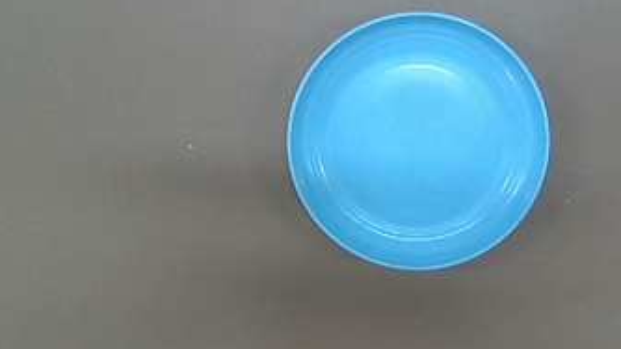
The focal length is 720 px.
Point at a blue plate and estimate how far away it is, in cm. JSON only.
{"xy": [419, 123], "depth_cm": 55.7}
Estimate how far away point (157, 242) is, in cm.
59.2
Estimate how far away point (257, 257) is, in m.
0.591
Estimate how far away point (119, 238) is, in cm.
59.3
